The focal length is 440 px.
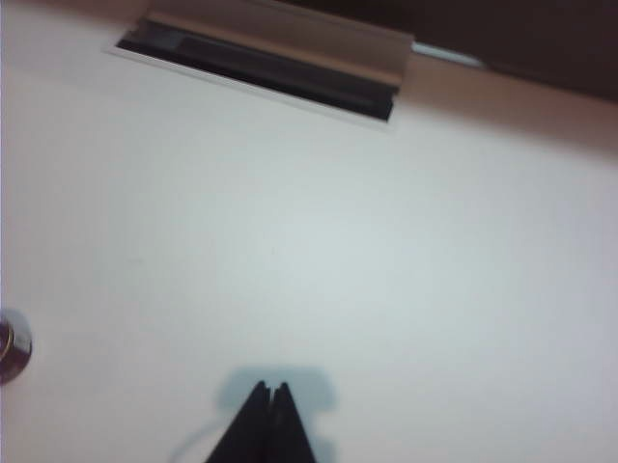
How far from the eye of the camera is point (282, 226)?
1.490 feet

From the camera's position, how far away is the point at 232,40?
599 mm

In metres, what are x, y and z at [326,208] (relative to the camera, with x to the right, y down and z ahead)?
(0.013, -0.023, 0.467)

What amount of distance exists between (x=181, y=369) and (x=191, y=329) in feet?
0.117

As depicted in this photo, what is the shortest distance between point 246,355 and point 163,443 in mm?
91

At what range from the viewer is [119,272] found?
421 mm

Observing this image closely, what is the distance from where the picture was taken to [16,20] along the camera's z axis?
0.602 meters

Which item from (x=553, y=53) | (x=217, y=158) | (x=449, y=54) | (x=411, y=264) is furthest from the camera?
(x=449, y=54)

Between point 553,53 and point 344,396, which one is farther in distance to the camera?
point 553,53

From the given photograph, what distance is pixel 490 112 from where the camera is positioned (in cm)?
54.9

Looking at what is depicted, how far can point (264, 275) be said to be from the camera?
42.5 cm

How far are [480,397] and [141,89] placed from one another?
50.5cm

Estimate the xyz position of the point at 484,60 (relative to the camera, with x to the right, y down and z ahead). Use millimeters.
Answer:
(219, -220, 571)

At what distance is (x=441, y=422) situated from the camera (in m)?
0.364

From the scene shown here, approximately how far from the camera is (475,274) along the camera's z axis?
435mm

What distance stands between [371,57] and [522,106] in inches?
7.97

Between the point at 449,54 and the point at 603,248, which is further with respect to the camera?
the point at 449,54
